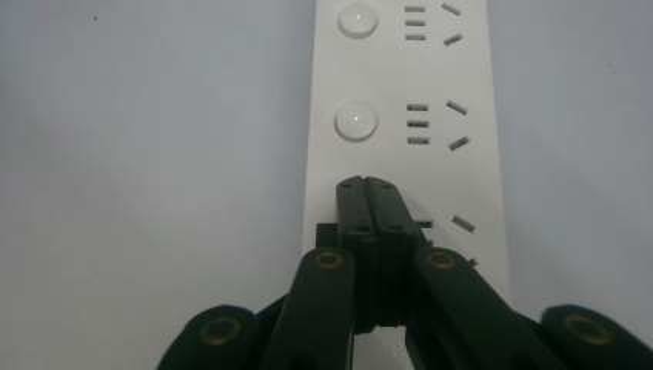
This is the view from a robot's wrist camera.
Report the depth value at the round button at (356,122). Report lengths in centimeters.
12.5
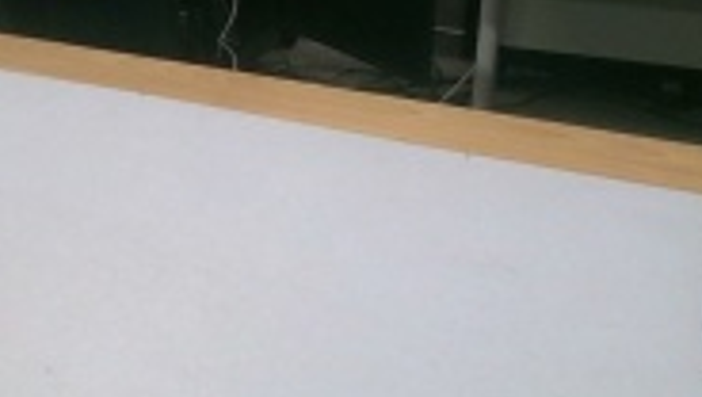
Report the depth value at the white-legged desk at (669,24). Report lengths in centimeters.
177.0
